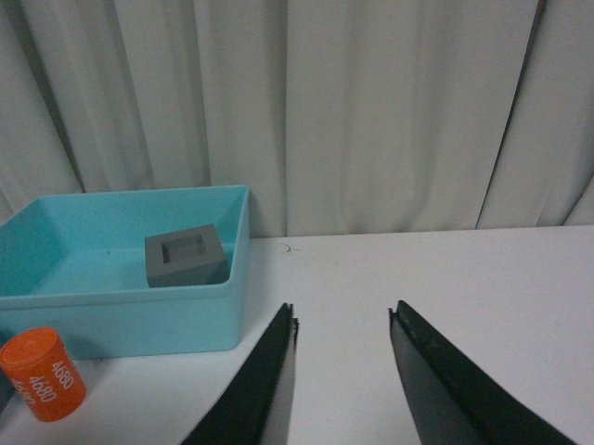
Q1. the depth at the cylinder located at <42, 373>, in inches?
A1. 12.6 inches

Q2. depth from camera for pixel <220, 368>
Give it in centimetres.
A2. 39.9 centimetres

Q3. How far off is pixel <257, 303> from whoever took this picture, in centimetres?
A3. 48.4 centimetres

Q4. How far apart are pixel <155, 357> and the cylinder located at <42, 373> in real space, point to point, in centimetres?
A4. 11.4 centimetres

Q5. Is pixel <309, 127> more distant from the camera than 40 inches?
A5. nope

